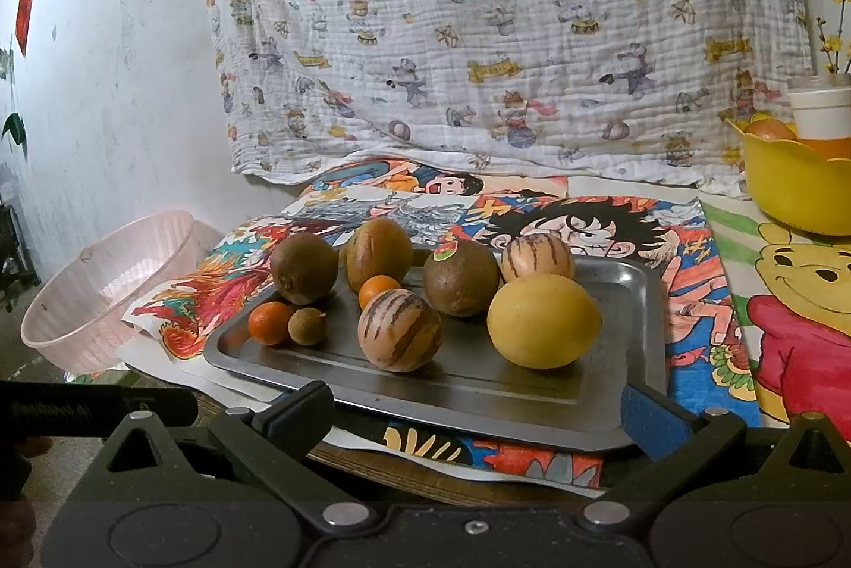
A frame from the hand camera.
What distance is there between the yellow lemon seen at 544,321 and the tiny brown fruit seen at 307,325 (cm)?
I'd say 16.2 centimeters.
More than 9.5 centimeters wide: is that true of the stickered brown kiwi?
No
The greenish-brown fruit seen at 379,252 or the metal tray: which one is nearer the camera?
The metal tray is the nearer one.
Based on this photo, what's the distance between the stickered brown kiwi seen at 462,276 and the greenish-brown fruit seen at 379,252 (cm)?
About 7.8 centimeters apart.
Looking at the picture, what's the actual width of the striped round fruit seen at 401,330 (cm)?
Something like 4.8 centimeters.
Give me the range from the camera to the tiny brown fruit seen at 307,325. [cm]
About 29.0 centimeters.
